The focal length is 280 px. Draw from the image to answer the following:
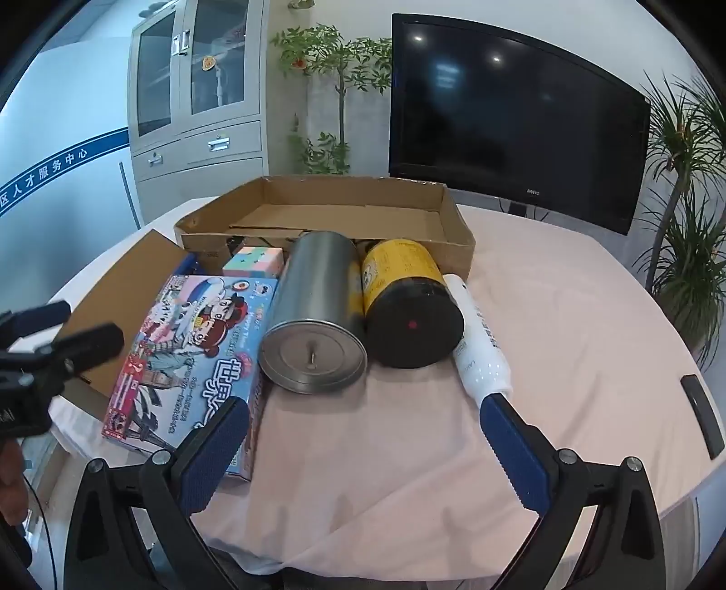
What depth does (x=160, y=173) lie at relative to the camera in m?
1.017

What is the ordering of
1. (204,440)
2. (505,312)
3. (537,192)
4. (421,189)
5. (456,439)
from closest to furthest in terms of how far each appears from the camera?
1. (204,440)
2. (456,439)
3. (505,312)
4. (421,189)
5. (537,192)

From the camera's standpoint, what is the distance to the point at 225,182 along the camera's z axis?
1.031m

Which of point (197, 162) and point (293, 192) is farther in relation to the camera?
point (197, 162)

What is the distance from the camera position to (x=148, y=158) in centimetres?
96.1

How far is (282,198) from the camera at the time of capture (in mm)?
656

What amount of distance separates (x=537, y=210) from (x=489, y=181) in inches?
11.64

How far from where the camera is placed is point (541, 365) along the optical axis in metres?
0.286

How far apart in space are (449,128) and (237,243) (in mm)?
839

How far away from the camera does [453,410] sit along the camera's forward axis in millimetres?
248

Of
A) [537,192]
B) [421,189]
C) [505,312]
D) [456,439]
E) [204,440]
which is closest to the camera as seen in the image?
[204,440]

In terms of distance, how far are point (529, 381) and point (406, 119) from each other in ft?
3.083

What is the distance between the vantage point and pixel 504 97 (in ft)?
2.125

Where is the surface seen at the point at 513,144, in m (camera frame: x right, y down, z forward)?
(0.529, -0.572, 0.741)

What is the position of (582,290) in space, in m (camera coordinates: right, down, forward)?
(0.427, -0.036, 0.414)

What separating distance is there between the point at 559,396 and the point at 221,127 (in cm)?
133.2

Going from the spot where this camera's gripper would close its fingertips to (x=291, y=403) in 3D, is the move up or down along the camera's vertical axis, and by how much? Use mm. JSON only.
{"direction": "down", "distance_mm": 54}

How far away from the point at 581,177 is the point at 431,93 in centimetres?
62.1

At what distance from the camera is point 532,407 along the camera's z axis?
0.244 meters

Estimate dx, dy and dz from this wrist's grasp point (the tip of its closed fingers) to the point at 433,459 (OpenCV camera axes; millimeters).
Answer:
(61, 94, 82)

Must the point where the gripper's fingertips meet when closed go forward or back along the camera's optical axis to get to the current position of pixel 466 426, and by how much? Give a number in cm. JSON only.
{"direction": "forward", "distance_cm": 10.5}

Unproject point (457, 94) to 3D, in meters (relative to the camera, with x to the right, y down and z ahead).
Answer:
(0.327, -0.734, 0.702)

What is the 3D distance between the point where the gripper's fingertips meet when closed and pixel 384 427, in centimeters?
13.0

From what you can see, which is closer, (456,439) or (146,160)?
(456,439)

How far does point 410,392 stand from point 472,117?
0.941 m

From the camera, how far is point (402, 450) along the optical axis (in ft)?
0.719

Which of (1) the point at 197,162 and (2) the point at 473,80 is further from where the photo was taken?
(1) the point at 197,162
